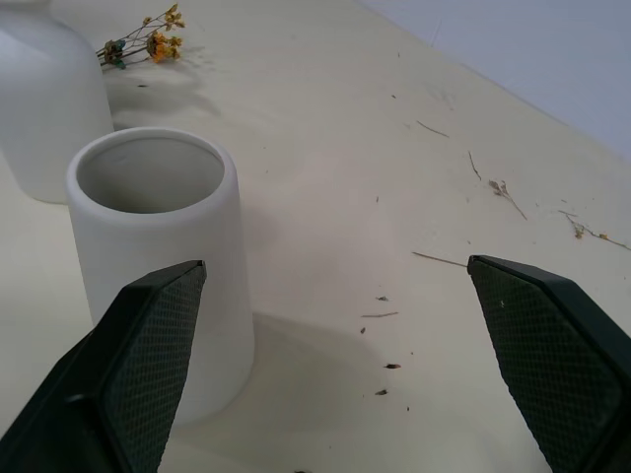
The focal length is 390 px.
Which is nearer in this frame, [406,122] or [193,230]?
[193,230]

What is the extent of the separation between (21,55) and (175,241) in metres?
0.193

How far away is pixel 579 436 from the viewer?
0.208 feet

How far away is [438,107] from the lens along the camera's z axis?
53.1 centimetres

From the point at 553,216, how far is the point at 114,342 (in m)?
0.421

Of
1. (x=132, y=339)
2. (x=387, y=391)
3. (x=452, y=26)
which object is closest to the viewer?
(x=132, y=339)

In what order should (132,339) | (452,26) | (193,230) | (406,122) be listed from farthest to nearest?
(452,26) → (406,122) → (193,230) → (132,339)

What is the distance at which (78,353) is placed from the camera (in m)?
0.062

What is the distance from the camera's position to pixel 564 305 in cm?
6.9

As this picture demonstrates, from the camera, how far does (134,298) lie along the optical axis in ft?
0.241

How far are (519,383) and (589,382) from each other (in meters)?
0.019

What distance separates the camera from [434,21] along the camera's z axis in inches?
26.86

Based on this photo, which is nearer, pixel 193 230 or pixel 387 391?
pixel 193 230

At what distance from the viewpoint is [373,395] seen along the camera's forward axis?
0.700 feet

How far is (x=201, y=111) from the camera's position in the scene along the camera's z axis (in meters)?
0.393

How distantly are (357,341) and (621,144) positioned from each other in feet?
1.656

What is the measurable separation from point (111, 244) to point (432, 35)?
732mm

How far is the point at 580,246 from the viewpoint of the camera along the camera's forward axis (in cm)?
35.3

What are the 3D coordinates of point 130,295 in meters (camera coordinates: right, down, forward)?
(-0.034, 0.012, 0.074)

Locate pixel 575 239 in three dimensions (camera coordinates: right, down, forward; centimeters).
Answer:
(24.8, 0.5, 35.9)

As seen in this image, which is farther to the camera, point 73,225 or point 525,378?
point 73,225

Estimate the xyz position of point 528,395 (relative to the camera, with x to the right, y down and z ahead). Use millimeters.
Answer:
(44, 32, 76)
